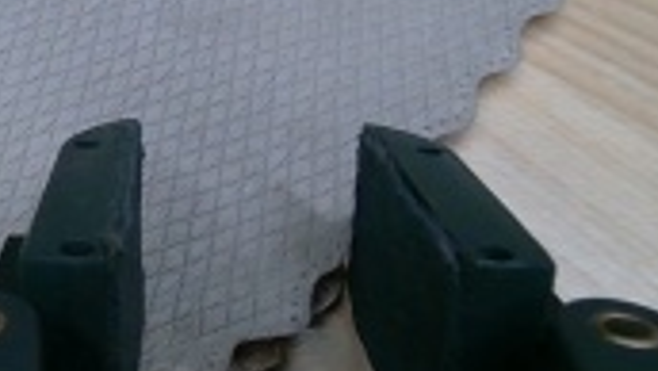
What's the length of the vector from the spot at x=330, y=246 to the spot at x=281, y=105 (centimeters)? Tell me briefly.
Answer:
~2.5 cm
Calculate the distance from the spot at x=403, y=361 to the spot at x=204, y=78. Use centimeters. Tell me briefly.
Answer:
It comes to 5.9 cm.
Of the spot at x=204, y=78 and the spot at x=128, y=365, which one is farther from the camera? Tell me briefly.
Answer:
The spot at x=204, y=78 is deeper.
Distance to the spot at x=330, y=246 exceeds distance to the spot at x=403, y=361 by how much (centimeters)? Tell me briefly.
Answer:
Looks like 2.9 cm.
